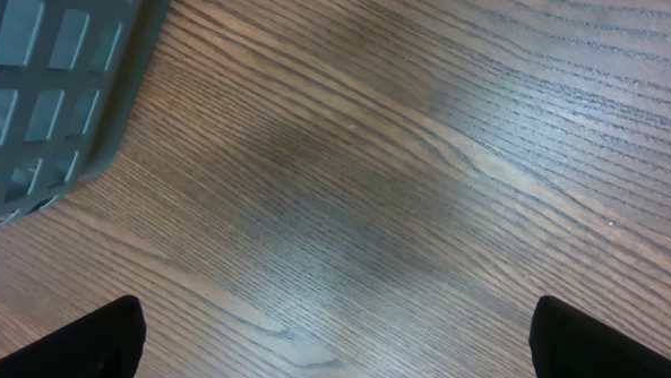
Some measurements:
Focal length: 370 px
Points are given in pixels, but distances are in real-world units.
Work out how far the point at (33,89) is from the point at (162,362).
8.4 inches
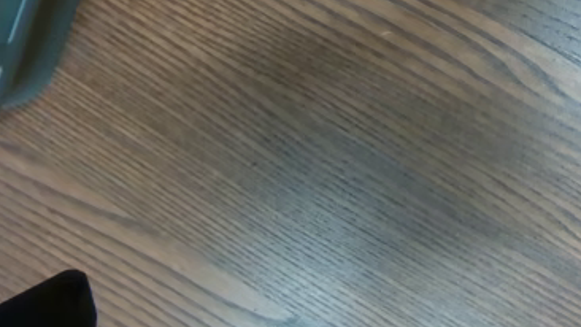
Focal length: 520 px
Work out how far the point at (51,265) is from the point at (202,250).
3.6 inches
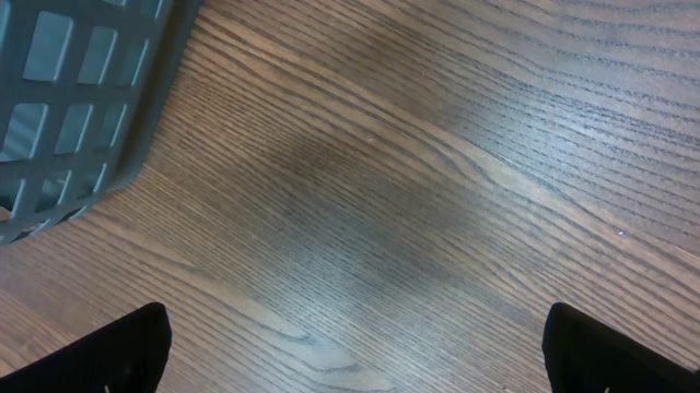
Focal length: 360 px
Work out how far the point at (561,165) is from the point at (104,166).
9.9 inches
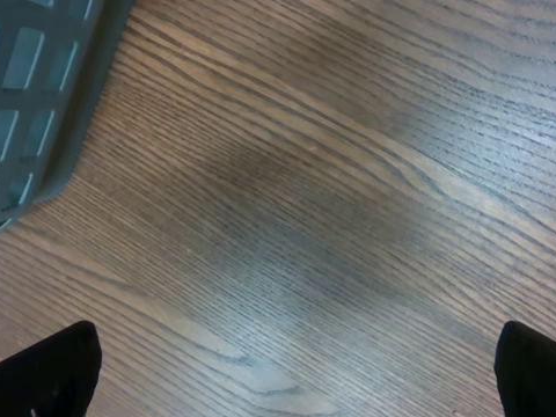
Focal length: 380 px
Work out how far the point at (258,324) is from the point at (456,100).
6.8 inches
